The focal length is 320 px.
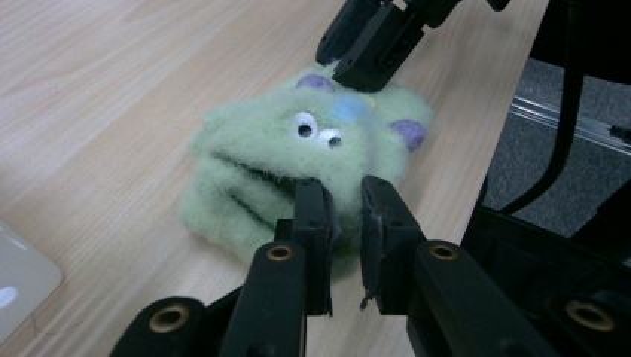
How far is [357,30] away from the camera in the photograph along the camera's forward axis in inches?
6.30

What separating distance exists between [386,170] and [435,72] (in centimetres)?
12.9

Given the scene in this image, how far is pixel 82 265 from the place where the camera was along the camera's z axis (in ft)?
0.457

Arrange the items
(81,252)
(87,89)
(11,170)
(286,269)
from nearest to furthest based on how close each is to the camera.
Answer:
(286,269) < (81,252) < (11,170) < (87,89)

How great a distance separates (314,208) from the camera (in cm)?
7.8

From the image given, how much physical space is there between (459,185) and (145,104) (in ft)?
0.590

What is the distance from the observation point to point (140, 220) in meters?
0.150

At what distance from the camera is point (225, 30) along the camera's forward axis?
0.223 metres

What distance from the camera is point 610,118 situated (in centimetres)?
101.5

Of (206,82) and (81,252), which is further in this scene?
(206,82)

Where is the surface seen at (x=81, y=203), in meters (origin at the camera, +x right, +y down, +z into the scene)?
(-0.113, 0.012, 0.154)

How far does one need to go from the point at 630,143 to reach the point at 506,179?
433 millimetres

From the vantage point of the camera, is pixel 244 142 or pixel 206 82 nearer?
pixel 244 142

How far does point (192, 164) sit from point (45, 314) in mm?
86

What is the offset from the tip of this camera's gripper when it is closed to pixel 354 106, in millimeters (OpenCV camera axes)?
(5, -34, 5)

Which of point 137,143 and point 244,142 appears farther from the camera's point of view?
point 137,143

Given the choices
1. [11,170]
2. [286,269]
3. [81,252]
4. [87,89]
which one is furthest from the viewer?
[87,89]

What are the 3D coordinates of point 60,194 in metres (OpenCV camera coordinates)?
(-0.125, 0.007, 0.156)

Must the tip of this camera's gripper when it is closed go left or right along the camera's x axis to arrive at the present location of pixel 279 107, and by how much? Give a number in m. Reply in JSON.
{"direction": "left", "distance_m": 0.021}

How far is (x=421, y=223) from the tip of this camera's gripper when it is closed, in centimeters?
5.8

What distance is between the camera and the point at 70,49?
21.0 cm

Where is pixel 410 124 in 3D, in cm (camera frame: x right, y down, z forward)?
(3.7, -2.1, 12.6)

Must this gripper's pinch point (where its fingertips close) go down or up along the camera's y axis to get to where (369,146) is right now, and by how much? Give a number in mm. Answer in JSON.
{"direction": "up", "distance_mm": 18}

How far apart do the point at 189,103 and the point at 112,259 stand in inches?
3.69

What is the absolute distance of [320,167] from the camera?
0.308 ft

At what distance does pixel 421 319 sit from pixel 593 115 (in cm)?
130.3

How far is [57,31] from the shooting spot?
218 millimetres
